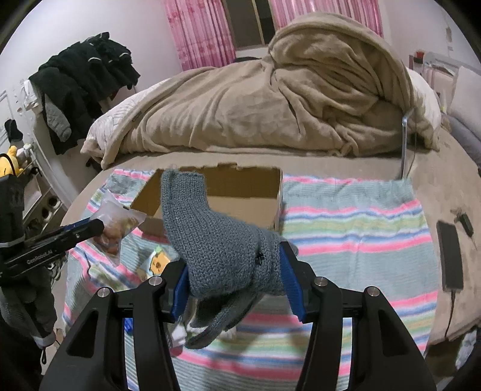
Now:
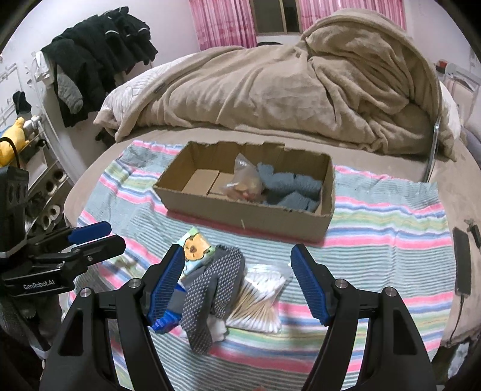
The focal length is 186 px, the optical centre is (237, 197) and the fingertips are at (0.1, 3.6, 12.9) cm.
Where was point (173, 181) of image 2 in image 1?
[145, 206]
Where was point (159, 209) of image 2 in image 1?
[135, 232]
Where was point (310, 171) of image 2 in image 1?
[265, 186]
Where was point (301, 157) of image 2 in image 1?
[254, 174]
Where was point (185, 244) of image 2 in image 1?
[152, 261]
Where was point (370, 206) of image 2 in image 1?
[331, 213]
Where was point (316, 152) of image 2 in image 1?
[267, 167]
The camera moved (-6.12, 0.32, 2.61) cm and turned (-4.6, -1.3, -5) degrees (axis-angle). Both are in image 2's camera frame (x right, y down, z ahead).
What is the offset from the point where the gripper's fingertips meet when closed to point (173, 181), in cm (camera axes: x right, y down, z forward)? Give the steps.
Same point in image 1: (145, 206)
Lens distortion: too large to triangulate
Depth by eye ≈ 31.0 cm
Right of the camera ≈ -11.1 cm
Down from the camera ≈ -2.7 cm
From the fingertips = (right, down, depth) − fingertips = (-11.1, -2.7, 31.0) − (0.1, 3.6, 12.9) = (-11.2, -6.3, 18.1) cm
Is that point where the fingertips would close? no
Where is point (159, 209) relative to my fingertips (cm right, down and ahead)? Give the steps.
Same point in image 1: (135, 232)
Lens distortion: too large to triangulate
Depth by eye ≈ 31.5 cm
Right of the camera ≈ -14.2 cm
Down from the camera ≈ 2.2 cm
From the fingertips = (right, down, depth) − fingertips = (-14.2, 2.2, 31.5) − (0.1, 3.6, 12.9) = (-14.3, -1.4, 18.6) cm
Is that point where the fingertips would close? no
